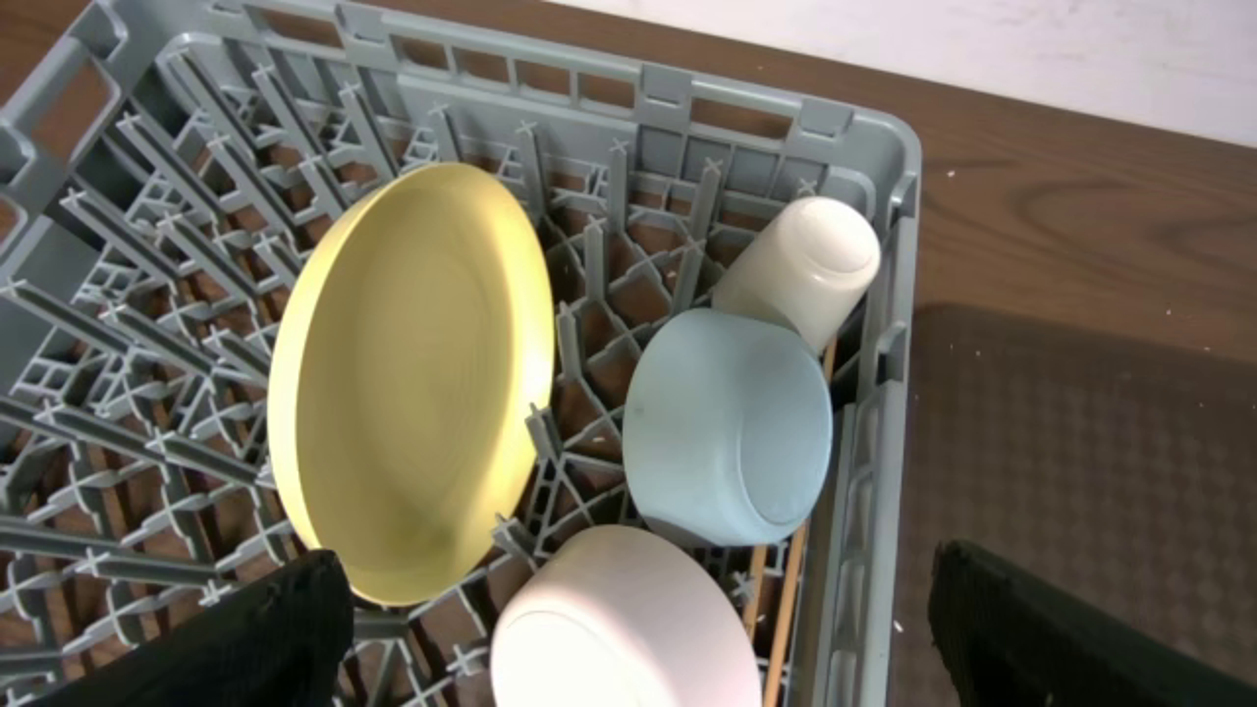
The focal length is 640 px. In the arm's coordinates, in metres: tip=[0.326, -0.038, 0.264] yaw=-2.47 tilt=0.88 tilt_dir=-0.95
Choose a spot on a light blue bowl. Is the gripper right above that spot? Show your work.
Light blue bowl: pixel (731, 425)
Going straight down, the gripper lands at: (598, 614)
Gap right in the image: about 0.052 m
Gap up in the image: about 0.071 m
Image right, in the arm's axes = (cos(yaw), sin(yaw)) = (cos(-2.47), sin(-2.47)) = (-0.783, -0.622)
Image up, in the arm's axes = (-sin(yaw), cos(yaw)) = (0.622, -0.783)
Move = gap right * image right + gap up * image up = 0.052 * (-0.783, -0.622) + 0.071 * (0.622, -0.783) = (0.003, -0.088) m
Target = tip + move = (0.326, -0.038) + (0.003, -0.088) = (0.329, -0.126) m
Distance to move = sqrt(0.003^2 + (-0.088)^2) = 0.088 m
Lined up (within 0.02 m)? 0.088 >= 0.02, so no
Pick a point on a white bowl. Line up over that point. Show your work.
White bowl: pixel (627, 629)
Going straight down, the gripper lands at: (598, 614)
Gap right in the image: about 0.011 m
Gap up in the image: about -0.005 m
Image right, in the arm's axes = (cos(yaw), sin(yaw)) = (cos(-2.47), sin(-2.47)) = (-0.783, -0.622)
Image up, in the arm's axes = (-sin(yaw), cos(yaw)) = (0.622, -0.783)
Move = gap right * image right + gap up * image up = 0.011 * (-0.783, -0.622) + (-0.005) * (0.622, -0.783) = (-0.012, -0.003) m
Target = tip + move = (0.326, -0.038) + (-0.012, -0.003) = (0.314, -0.041) m
Distance to move = sqrt((-0.012)^2 + (-0.003)^2) = 0.012 m
Lined up to begin with (within 0.02 m)? 0.012 < 0.02, so yes
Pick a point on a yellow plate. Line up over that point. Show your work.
Yellow plate: pixel (411, 374)
Going straight down, the gripper lands at: (598, 614)
Gap right in the image: about -0.084 m
Gap up in the image: about 0.096 m
Image right, in the arm's axes = (cos(yaw), sin(yaw)) = (cos(-2.47), sin(-2.47)) = (-0.783, -0.622)
Image up, in the arm's axes = (-sin(yaw), cos(yaw)) = (0.622, -0.783)
Move = gap right * image right + gap up * image up = -0.084 * (-0.783, -0.622) + 0.096 * (0.622, -0.783) = (0.125, -0.023) m
Target = tip + move = (0.326, -0.038) + (0.125, -0.023) = (0.451, -0.061) m
Distance to move = sqrt(0.125^2 + (-0.023)^2) = 0.127 m
Lined up to begin with (within 0.02 m)? 0.127 >= 0.02, so no
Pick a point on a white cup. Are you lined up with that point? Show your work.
White cup: pixel (810, 266)
Going straight down, the gripper lands at: (598, 614)
Gap right in the image: about 0.100 m
Gap up in the image: about 0.163 m
Image right, in the arm's axes = (cos(yaw), sin(yaw)) = (cos(-2.47), sin(-2.47)) = (-0.783, -0.622)
Image up, in the arm's axes = (-sin(yaw), cos(yaw)) = (0.622, -0.783)
Move = gap right * image right + gap up * image up = 0.100 * (-0.783, -0.622) + 0.163 * (0.622, -0.783) = (0.023, -0.190) m
Target = tip + move = (0.326, -0.038) + (0.023, -0.190) = (0.349, -0.228) m
Distance to move = sqrt(0.023^2 + (-0.190)^2) = 0.191 m
Lined up (within 0.02 m)? 0.191 >= 0.02, so no
